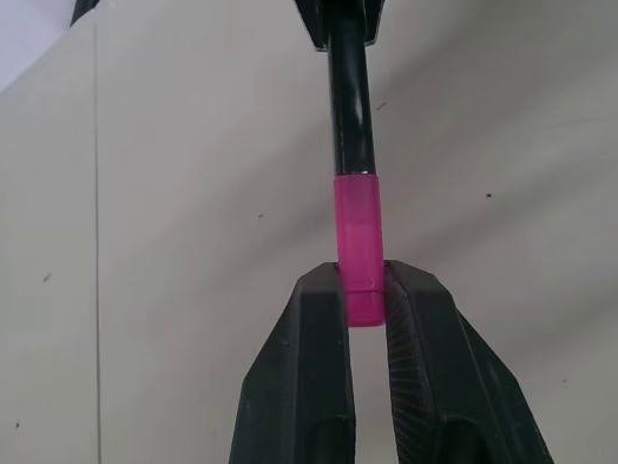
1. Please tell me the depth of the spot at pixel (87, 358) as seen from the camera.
Maybe 27.3 cm.
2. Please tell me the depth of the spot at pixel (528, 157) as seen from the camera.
Maybe 18.0 cm.
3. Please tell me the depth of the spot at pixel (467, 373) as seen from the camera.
Maybe 6.4 cm.
